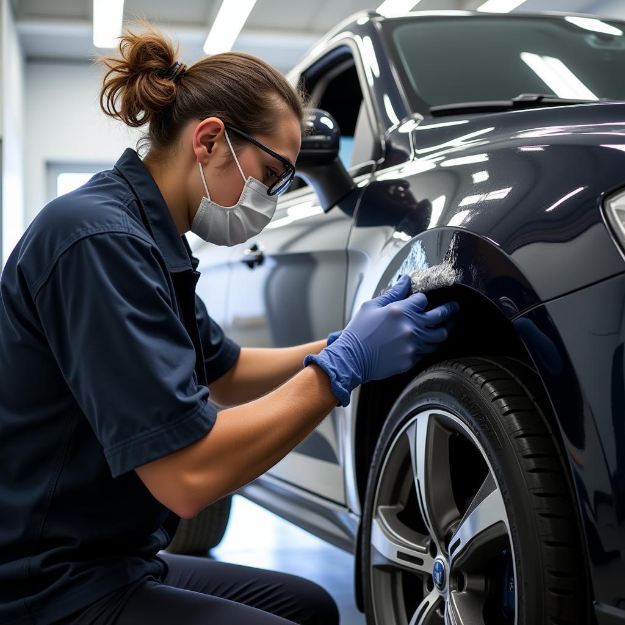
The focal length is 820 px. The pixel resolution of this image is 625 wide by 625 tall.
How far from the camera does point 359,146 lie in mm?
2045

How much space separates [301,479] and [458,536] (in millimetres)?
862

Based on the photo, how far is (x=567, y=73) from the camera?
6.48 ft

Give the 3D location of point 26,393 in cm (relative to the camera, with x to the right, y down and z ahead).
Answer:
(-42, 12, 120)

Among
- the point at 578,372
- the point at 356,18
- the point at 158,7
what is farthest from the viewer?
the point at 158,7

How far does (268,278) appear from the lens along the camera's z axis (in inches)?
87.7

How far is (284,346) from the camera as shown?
2.07 metres

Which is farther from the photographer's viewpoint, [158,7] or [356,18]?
[158,7]

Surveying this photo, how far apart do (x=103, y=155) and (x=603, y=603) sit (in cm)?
1127

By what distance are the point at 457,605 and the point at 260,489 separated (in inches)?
48.1

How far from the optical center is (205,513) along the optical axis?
282 centimetres

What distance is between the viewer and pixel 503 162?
48.3 inches

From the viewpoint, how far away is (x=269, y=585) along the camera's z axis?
1.51 m

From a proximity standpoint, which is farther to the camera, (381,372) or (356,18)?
(356,18)

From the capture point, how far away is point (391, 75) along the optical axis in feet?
6.28

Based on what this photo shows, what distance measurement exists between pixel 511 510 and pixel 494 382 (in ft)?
0.58

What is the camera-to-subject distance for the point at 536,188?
1106mm

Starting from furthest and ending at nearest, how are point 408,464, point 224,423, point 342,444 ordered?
1. point 342,444
2. point 408,464
3. point 224,423

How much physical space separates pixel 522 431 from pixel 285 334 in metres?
1.05

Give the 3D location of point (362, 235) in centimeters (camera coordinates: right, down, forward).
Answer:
(10, -16, 171)

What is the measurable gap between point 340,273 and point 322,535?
2.00 ft

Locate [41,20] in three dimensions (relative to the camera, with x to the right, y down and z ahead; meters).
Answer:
(-3.28, -3.53, 9.88)

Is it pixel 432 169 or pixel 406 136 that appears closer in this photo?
pixel 432 169
